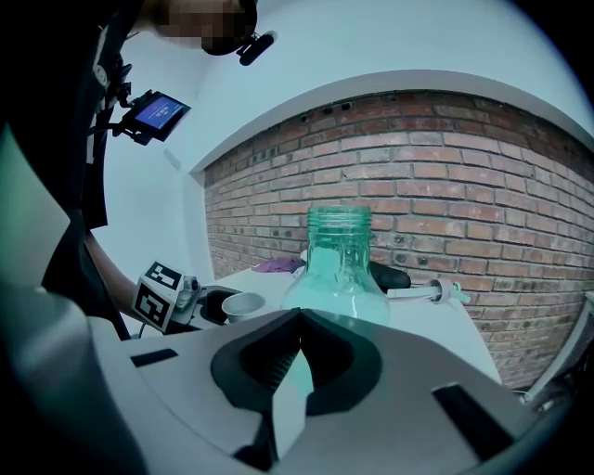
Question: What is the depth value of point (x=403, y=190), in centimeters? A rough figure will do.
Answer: About 38 centimeters

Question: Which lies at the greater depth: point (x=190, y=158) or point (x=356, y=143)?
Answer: Point (x=190, y=158)

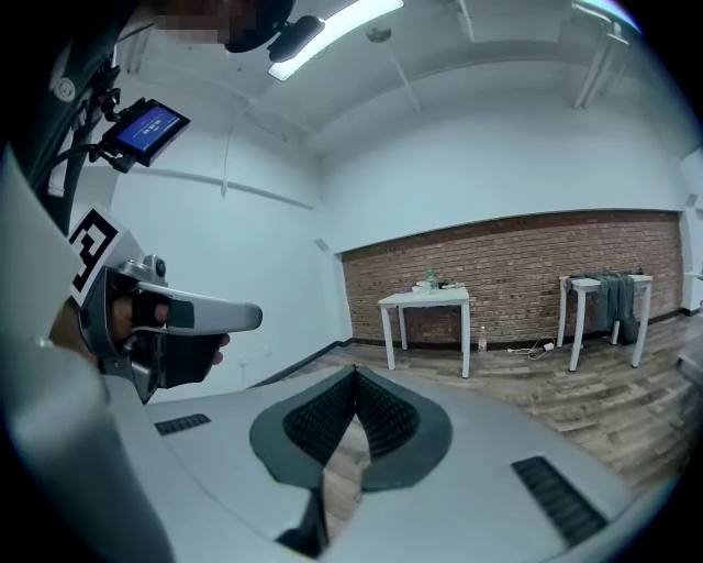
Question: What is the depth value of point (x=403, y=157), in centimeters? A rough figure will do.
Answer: About 168 centimeters

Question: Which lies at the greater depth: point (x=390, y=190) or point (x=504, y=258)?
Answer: Point (x=390, y=190)

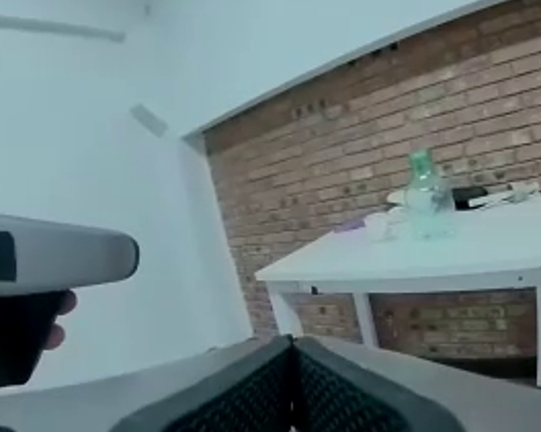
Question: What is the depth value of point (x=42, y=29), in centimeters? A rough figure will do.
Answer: About 129 centimeters

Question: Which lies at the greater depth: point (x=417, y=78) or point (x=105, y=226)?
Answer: Point (x=105, y=226)

